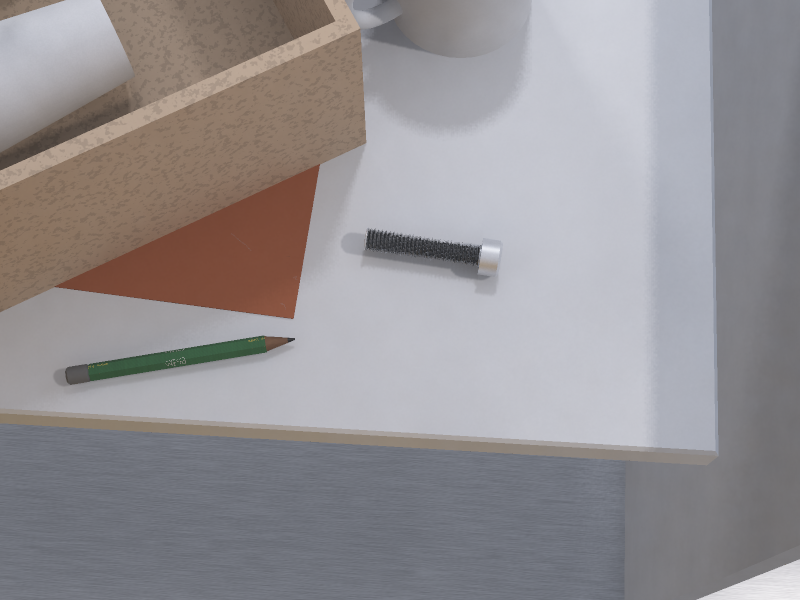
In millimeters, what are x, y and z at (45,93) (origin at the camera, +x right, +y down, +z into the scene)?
(-174, -101, 639)

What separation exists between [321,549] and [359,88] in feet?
3.183

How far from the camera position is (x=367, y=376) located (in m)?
0.648

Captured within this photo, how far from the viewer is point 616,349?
2.142ft

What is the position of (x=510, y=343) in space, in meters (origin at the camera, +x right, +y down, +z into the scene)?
(0.055, 0.022, 0.654)

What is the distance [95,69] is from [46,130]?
0.059 m

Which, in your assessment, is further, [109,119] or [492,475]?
[492,475]

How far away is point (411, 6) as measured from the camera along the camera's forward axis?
0.672 metres

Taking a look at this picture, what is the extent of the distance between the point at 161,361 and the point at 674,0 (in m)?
0.338

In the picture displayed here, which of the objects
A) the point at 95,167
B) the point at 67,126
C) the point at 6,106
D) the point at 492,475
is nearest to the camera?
the point at 95,167

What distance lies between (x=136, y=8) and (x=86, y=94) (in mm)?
79

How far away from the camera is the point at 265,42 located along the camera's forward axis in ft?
2.301

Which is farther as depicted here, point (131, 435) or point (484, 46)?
point (131, 435)

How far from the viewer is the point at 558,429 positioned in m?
0.640

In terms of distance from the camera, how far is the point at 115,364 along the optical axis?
2.103 feet

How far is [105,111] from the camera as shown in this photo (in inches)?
27.12

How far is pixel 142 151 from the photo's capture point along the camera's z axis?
57.8 centimetres
